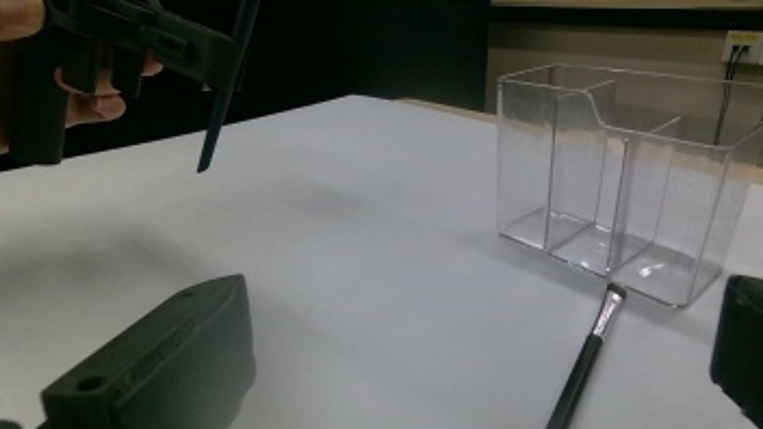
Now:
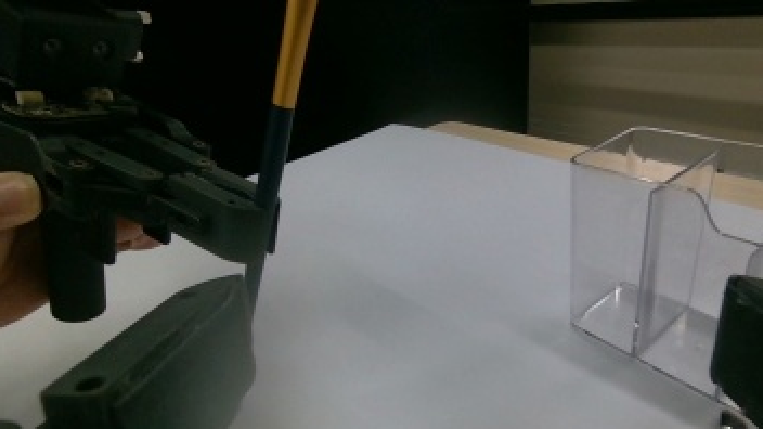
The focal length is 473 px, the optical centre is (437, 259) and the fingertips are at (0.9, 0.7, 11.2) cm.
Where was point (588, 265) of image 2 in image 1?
[512, 190]
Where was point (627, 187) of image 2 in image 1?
[539, 104]
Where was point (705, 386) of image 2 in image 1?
[599, 270]
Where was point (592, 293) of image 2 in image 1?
[516, 214]
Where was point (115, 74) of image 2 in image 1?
out of view
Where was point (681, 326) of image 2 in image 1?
[586, 233]
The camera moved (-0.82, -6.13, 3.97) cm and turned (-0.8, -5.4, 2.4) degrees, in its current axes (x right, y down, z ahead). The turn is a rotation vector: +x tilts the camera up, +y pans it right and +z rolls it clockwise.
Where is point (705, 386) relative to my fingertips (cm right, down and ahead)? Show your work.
In image 1: (599, 270)
Lens distortion: small
Without the rotation = (599, 270) rotated by (0.8, 5.4, -2.4) degrees = (651, 256)
Parallax in y = 256 - 386 = -130 px
Pixels from centre = 256 - 259 = -3 px
Depth = (focal length * move down - pixels from centre * move ahead) / parallax = (473 * (-6.13) - (-3) * 3.97) / (-130) = (-2899.49 - (-11.91)) / (-130) = -2887.58 / (-130) = 22.2 cm
Right of the camera = (x - centre x) * depth / focal length = (705 - 437) * 22.2 / 473 = 12.6 cm
Down from the camera = (y - centre y) * depth / focal length = (386 - 259) * 22.2 / 473 = 6.0 cm
From the fingertips = (right, down, depth) - fingertips = (12.6, 6.0, 22.2) - (0.9, 0.7, 11.2) = (11.7, 5.3, 11.0) cm
Between the fingers? no
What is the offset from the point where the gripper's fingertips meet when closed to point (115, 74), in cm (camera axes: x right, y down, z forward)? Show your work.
In image 1: out of view, so can't triangulate
Depth by eye ≈ 20.9 cm
Right of the camera ≈ -14.4 cm
Down from the camera ≈ -8.3 cm
From the fingertips = (right, down, depth) - fingertips = (-14.4, -8.3, 20.9) - (0.9, 0.7, 11.2) = (-15.3, -9.0, 9.7) cm
Between the fingers? no
